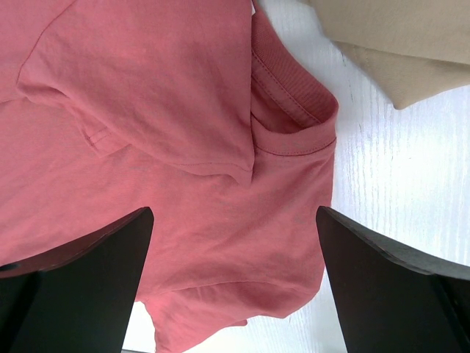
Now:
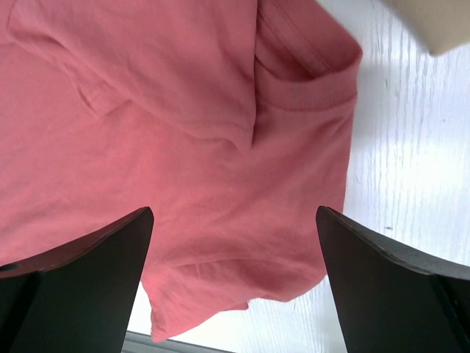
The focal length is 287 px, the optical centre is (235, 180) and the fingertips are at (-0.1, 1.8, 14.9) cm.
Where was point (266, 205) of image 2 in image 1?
[260, 233]
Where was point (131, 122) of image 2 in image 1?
[132, 162]
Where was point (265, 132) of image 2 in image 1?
[257, 172]
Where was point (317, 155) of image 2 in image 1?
[304, 191]
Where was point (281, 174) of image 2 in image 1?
[273, 206]
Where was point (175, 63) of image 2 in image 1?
[178, 114]
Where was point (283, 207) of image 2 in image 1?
[276, 234]
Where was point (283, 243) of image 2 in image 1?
[277, 266]
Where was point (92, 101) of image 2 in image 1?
[96, 142]
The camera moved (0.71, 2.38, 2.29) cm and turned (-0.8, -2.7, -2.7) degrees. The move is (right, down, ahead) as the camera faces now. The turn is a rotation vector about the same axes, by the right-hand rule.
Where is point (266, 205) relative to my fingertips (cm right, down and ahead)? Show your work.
Same point in image 1: (260, 233)
Lens distortion: small
Corrected for the turn = (260, 233) rotated by (0.8, 2.7, 2.7) degrees = (271, 231)
Disparity in y = 231 − 205 = 26 px
Pixels from centre = 231 − 180 = 51 px
Depth = (focal length × move down − pixels from centre × move ahead) ÷ disparity = (287 × 2.38 − 51 × 2.29) ÷ 26 = (683.06 − 116.79) ÷ 26 = 566.27 ÷ 26 = 21.8 cm
Right of the camera = (x − centre x) × depth ÷ focal length = (266 − 235) × 21.8 ÷ 287 = 2.4 cm
Down from the camera = (y − centre y) × depth ÷ focal length = (205 − 180) × 21.8 ÷ 287 = 1.9 cm
Offset = (right, down, depth) − fingertips = (2.4, 1.9, 21.8) − (-0.1, 1.8, 14.9) = (2.5, 0.1, 6.9) cm
Between the fingers? no
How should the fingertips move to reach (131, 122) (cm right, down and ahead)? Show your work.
Same point in image 1: (132, 162)
Lens distortion: small
Corrected for the turn = (132, 162) rotated by (0.8, 2.7, 2.7) degrees = (148, 154)
Disparity in y = 154 − 122 = 32 px
Pixels from centre = 154 − 180 = -26 px
Depth = (focal length × move down − pixels from centre × move ahead) ÷ disparity = (287 × 2.38 − (-26) × 2.29) ÷ 32 = (683.06 − (-59.54)) ÷ 32 = 742.6 ÷ 32 = 23.2 cm
Right of the camera = (x − centre x) × depth ÷ focal length = (131 − 235) × 23.2 ÷ 287 = -8.4 cm
Down from the camera = (y − centre y) × depth ÷ focal length = (122 − 180) × 23.2 ÷ 287 = -4.7 cm
Offset = (right, down, depth) − fingertips = (-8.4, -4.7, 23.2) − (-0.1, 1.8, 14.9) = (-8.3, -6.5, 8.3) cm
Between the fingers? no
